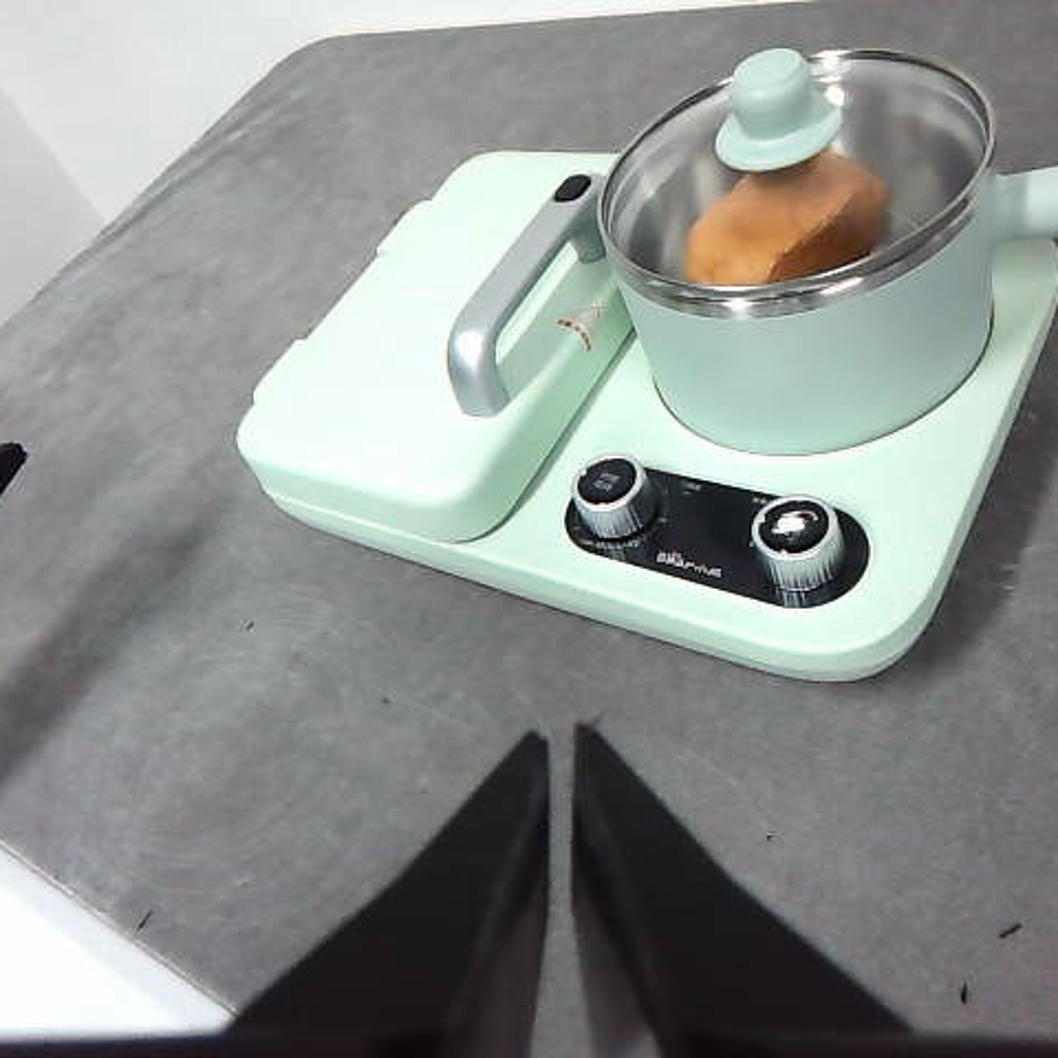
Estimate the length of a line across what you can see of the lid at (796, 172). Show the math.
Real span ≈ 9.5 cm
Edge pixels: (796, 60), (796, 311)
Apparent span = 311 - 60 = 251 px
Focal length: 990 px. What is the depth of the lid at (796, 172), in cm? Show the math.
Distance = focal length * real span / apparent span = 990 * 9.5 / 251 = 37.5 cm
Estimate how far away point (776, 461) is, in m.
0.427
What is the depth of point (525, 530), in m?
0.449
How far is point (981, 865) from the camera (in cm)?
35.5
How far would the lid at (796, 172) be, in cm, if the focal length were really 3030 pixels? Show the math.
Distance = focal length * real span / apparent span = 3030 * 9.5 / 251 = 114.7 cm
